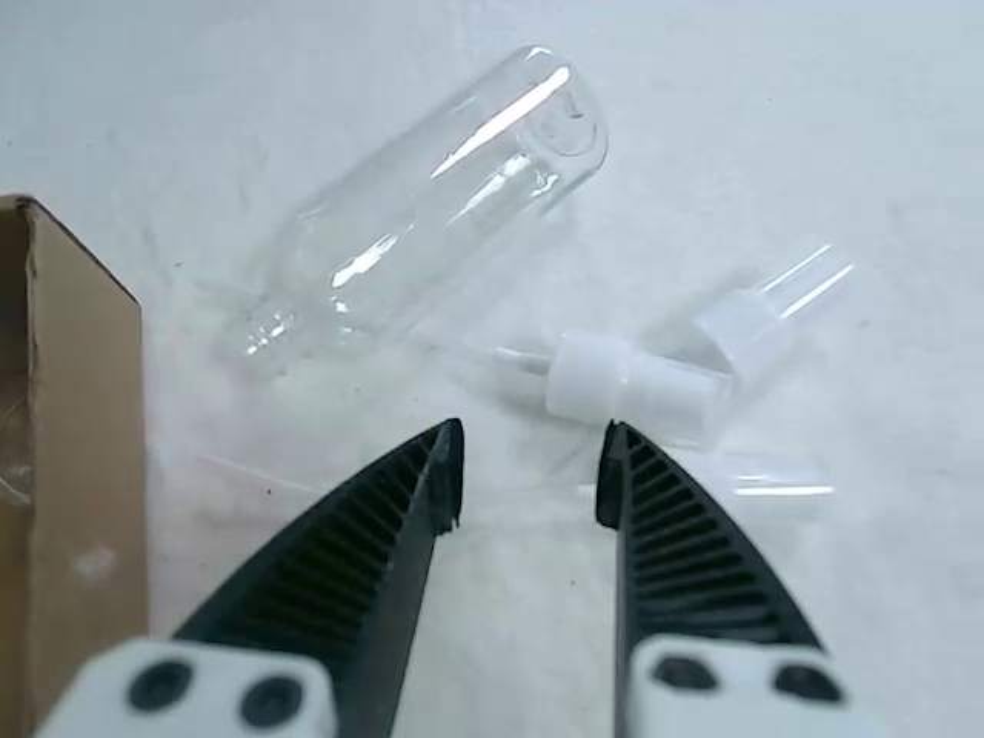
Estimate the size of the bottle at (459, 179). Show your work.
True size ≈ 14.2 cm
Endpoints: (246, 359), (580, 78)
Apparent size = sqrt((580 - 246)^2 + (359 - 78)^2) = 436 px
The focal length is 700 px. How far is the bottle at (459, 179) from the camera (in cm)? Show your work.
Distance from the camera = focal length * true size / apparent size = 700 * 14.2 / 436 = 22.8 cm
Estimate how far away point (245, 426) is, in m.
0.195
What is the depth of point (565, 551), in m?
0.180
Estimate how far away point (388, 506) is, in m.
0.113
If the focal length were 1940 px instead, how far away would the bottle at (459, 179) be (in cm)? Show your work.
Distance from the camera = focal length * true size / apparent size = 1940 * 14.2 / 436 = 63.2 cm
